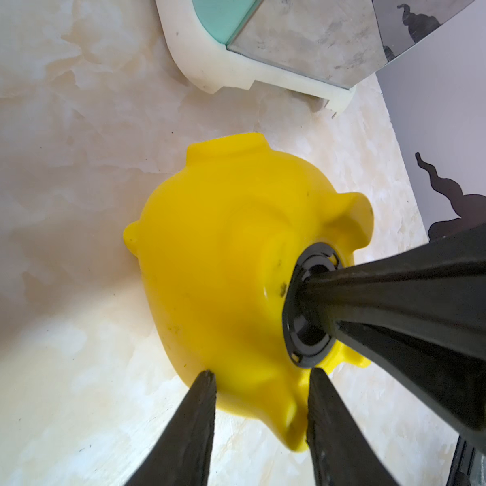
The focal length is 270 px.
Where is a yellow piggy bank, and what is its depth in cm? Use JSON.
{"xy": [221, 233], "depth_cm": 9.0}
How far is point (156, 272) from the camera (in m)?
0.101
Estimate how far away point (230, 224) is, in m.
0.090
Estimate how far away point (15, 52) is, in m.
0.134
